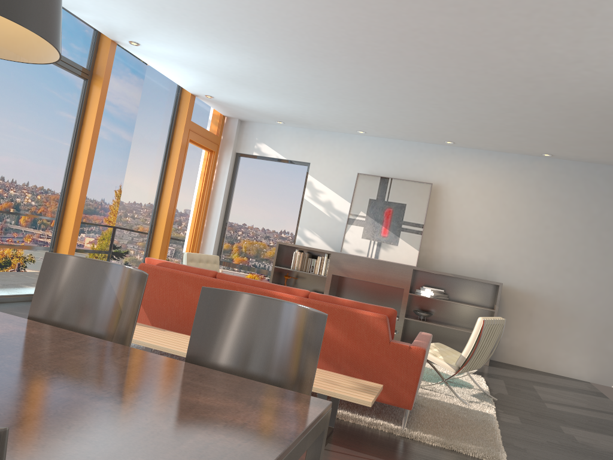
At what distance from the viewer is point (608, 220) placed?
304 inches

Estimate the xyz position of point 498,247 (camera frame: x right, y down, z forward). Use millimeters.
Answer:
(2924, 331, 8090)

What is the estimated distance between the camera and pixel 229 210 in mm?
9453

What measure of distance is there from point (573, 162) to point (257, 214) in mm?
5090

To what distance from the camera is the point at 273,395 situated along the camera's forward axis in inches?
63.8

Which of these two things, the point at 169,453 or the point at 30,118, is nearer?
the point at 169,453

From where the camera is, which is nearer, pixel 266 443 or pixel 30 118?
pixel 266 443

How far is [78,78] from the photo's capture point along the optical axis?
614cm

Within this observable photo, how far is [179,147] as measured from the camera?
811 cm

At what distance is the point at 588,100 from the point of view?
5.40 meters

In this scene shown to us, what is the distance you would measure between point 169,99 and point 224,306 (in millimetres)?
6642

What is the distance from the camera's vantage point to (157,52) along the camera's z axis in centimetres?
643

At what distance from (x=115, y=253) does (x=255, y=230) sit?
264 cm

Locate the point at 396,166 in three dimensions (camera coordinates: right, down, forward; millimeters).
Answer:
(1465, -951, 8630)

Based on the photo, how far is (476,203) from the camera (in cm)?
824

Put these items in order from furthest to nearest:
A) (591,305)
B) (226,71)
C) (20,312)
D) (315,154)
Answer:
(315,154) → (591,305) → (226,71) → (20,312)

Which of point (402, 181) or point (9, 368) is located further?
point (402, 181)

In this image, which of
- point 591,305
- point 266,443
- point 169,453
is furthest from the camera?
point 591,305

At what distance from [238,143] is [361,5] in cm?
545

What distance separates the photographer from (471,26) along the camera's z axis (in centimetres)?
425

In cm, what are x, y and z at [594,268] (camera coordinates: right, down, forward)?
(418, 63, 770)

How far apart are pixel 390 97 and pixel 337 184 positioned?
2592 millimetres

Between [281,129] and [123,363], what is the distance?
7.85m
